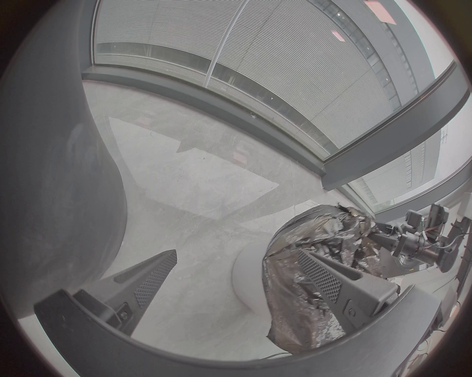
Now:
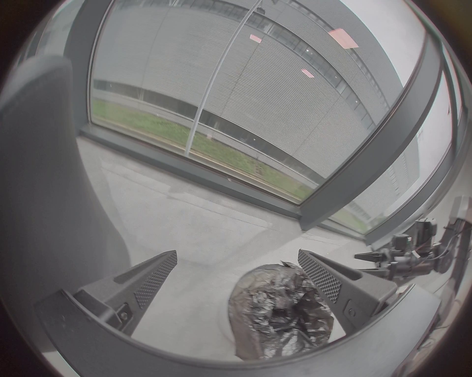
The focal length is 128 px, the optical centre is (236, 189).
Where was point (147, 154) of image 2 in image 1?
[156, 83]
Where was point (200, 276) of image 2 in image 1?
[214, 221]
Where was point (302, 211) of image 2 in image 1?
[326, 169]
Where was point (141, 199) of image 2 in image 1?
[147, 129]
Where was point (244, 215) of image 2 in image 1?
[267, 158]
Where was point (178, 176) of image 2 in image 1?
[193, 108]
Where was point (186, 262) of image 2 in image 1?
[198, 202]
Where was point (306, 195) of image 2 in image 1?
[334, 152]
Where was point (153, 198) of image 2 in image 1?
[161, 127]
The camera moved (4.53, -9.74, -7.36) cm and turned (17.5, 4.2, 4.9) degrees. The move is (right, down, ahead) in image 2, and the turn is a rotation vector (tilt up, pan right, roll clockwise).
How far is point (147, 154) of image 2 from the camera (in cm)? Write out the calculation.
Match in image 1: (156, 83)
Lens distortion: too large to triangulate
Depth ~ 49.2 cm
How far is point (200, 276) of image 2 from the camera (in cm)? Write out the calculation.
Match in image 1: (214, 221)
Lens distortion: too large to triangulate
Depth ~ 34.4 cm
